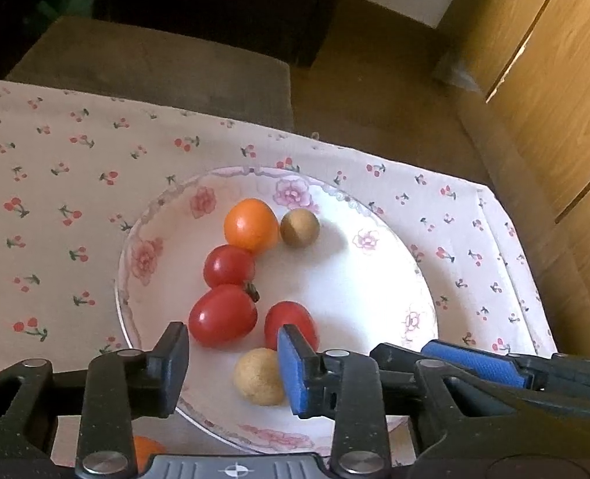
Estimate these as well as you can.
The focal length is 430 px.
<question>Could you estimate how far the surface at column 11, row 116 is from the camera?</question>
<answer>27.6 cm, roughly.</answer>
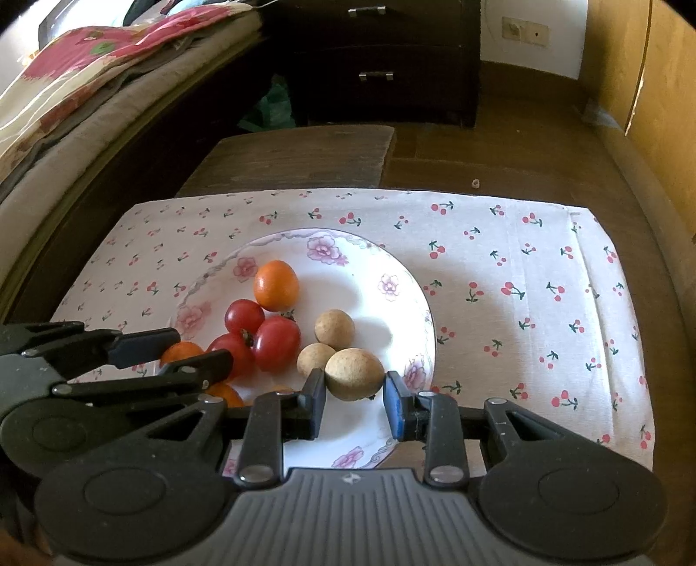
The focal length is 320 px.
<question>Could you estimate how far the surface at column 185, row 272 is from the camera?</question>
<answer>28.3 cm, roughly.</answer>
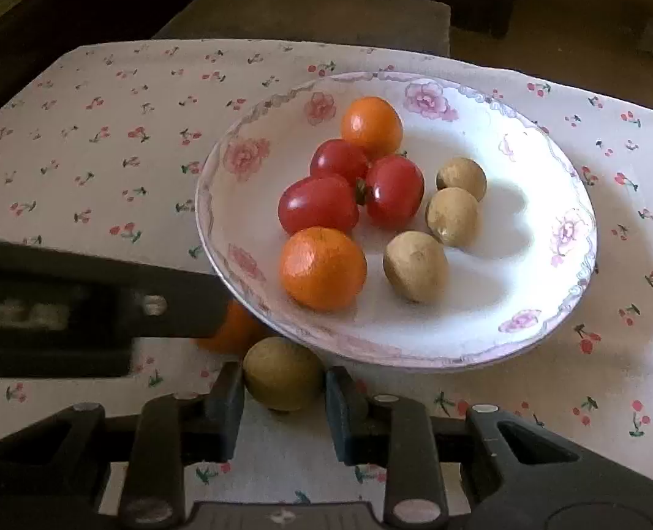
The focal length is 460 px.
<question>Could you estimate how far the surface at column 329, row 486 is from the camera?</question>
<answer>15.5 cm, roughly.</answer>
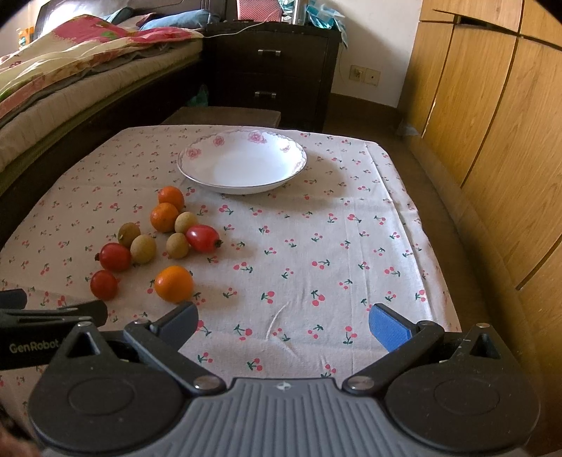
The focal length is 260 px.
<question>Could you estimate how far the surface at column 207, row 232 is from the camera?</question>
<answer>25.7 cm, roughly.</answer>
